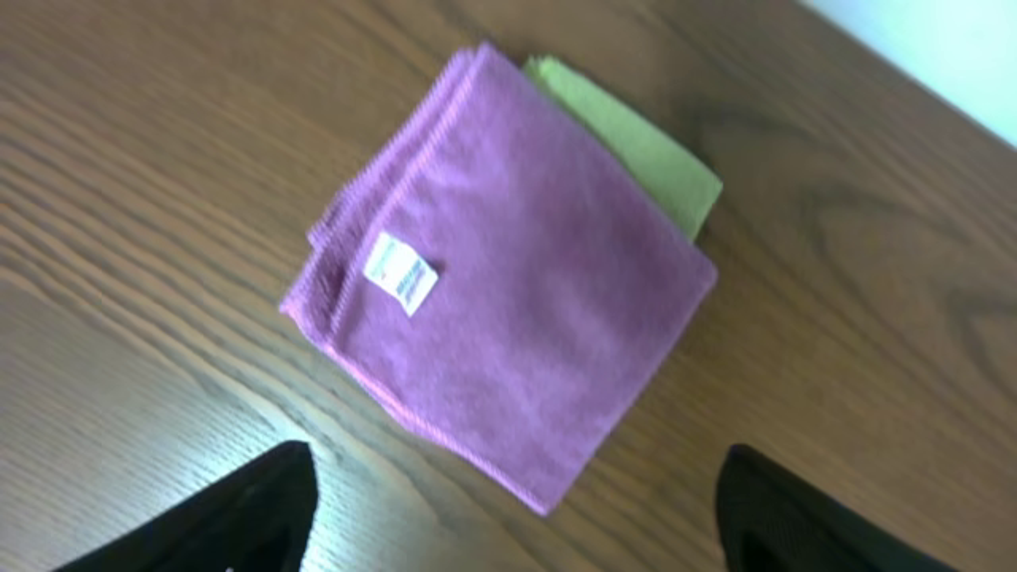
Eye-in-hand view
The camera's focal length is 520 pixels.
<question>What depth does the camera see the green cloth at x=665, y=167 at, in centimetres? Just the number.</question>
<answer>25.8</answer>
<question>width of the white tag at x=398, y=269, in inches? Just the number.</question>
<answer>0.8</answer>
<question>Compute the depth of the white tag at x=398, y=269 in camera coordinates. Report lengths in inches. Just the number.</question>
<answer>8.7</answer>
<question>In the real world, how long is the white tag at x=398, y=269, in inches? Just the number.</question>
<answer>1.2</answer>
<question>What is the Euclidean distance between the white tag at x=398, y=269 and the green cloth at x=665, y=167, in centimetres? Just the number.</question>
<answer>14.1</answer>
